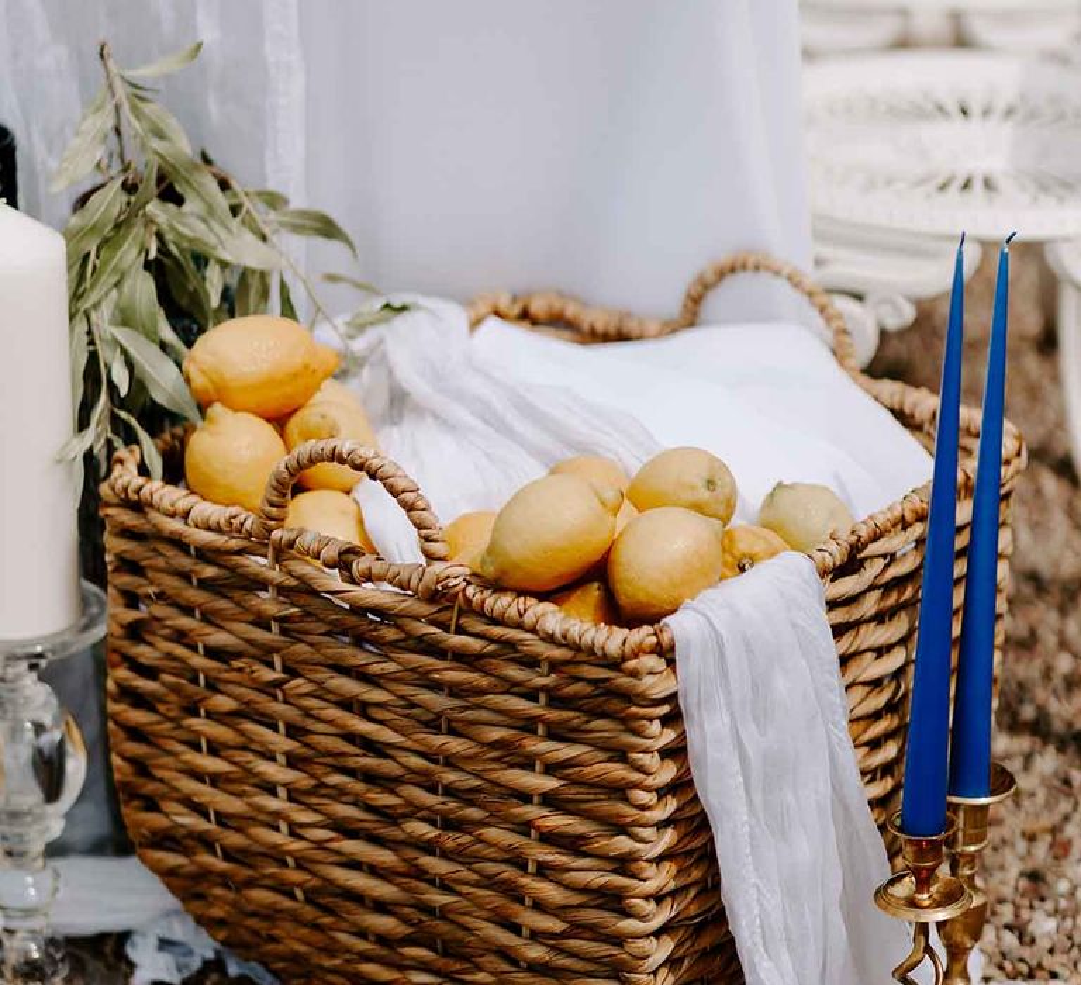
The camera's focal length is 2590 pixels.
Which one is physically bigger: the blue taper candle at (935,602), or the basket rim?
A. the blue taper candle
B. the basket rim
B
The brass candlestick at (970,870) to the basket rim at (529,605), how far?
A. 0.29 meters
B. 1.33 meters
C. 0.14 meters
D. 0.63 meters
A
Tell me the width of the yellow lemon at (258,365) in the real world.
A. 0.03 meters
B. 0.10 meters
C. 0.06 meters
D. 0.16 meters
C
Find the depth of the brass candlestick at (970,870).
A. 2.94 meters
B. 1.40 meters
B
Longest side of the yellow lemon at (258,365) — how long?
A. 0.17 meters
B. 0.04 meters
C. 0.35 meters
D. 0.09 meters
D
Need depth of the blue taper candle at (935,602) from the camera.
A. 0.79 meters
B. 1.31 meters
C. 0.29 meters
D. 0.48 meters
B
